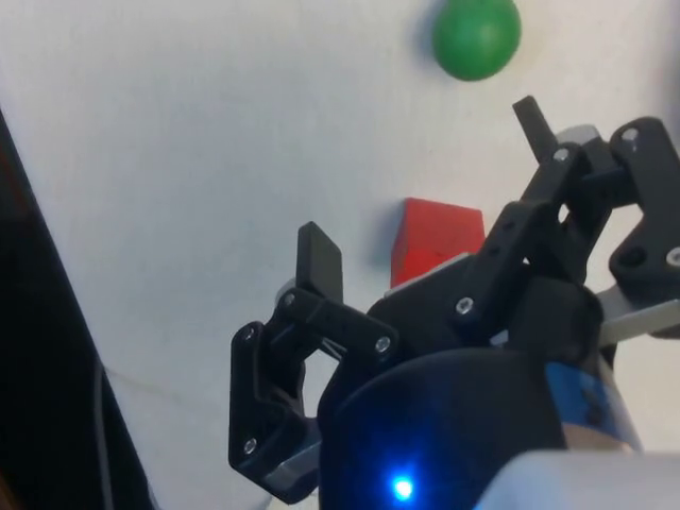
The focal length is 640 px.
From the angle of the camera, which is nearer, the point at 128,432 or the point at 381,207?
the point at 381,207

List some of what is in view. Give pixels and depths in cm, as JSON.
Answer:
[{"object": "red cube", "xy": [436, 238], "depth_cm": 38.6}, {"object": "green ball", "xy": [477, 37], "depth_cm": 30.3}]

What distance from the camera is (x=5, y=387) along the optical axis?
846 mm

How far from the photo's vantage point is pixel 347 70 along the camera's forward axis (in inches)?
14.19

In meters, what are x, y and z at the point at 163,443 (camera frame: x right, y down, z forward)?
(-0.171, 0.169, 0.621)

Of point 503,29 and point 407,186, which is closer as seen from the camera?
point 503,29

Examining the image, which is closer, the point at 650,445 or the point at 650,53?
the point at 650,53

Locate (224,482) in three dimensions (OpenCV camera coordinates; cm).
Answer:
(-11.9, 22.0, 66.0)

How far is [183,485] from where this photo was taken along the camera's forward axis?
0.67 m

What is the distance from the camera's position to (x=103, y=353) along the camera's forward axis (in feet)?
1.77

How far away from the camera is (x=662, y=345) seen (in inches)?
19.04

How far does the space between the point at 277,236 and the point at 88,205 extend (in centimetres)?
12.8

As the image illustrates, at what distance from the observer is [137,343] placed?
52.8 cm

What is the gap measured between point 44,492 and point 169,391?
0.60 m

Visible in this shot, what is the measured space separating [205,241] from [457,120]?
191mm

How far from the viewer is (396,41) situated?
348mm

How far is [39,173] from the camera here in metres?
0.42

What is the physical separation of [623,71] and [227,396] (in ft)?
1.30
